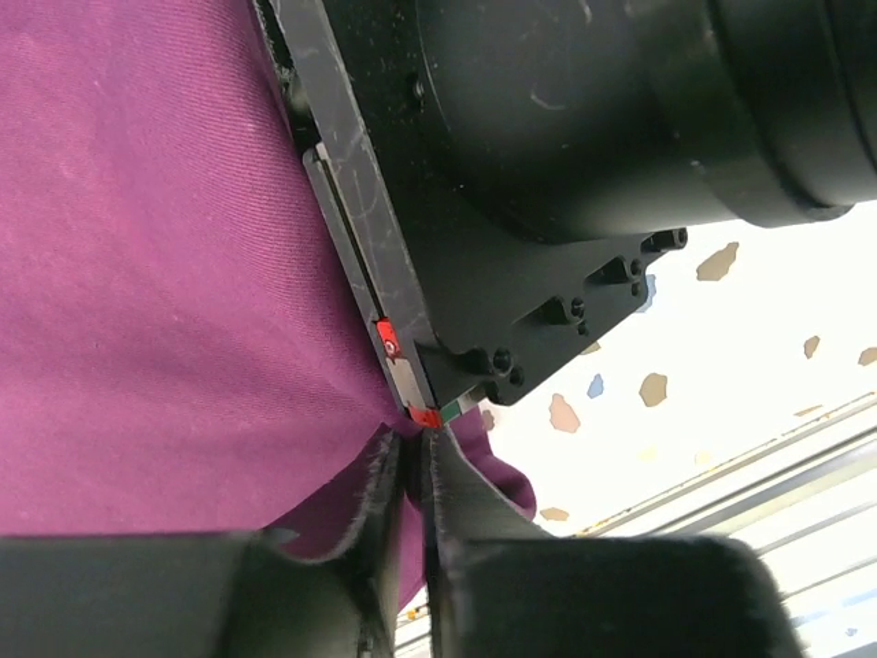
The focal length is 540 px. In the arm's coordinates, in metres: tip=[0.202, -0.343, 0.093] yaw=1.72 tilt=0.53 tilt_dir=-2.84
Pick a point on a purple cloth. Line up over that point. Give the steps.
Purple cloth: pixel (193, 380)
Spot straight below the gripper: (442, 333)
Offset right in the picture ≈ -0.075 m
Offset up in the picture ≈ 0.001 m
Picture right, in the arm's axes = (cos(yaw), sin(yaw)) = (cos(1.72), sin(1.72)) = (-0.149, 0.989)
Picture up, in the arm's axes = (-sin(yaw), cos(yaw)) = (-0.989, -0.149)
Move = offset right × picture right + offset up × picture up = -0.075 × (-0.149, 0.989) + 0.001 × (-0.989, -0.149) = (0.010, -0.074) m
Target = tip + move = (0.202, -0.343) + (0.010, -0.074) = (0.212, -0.417) m
Distance to move = √(0.010² + (-0.074)²) = 0.075 m
Lined up to begin with (within 0.02 m)? 0.075 ≥ 0.02, so no
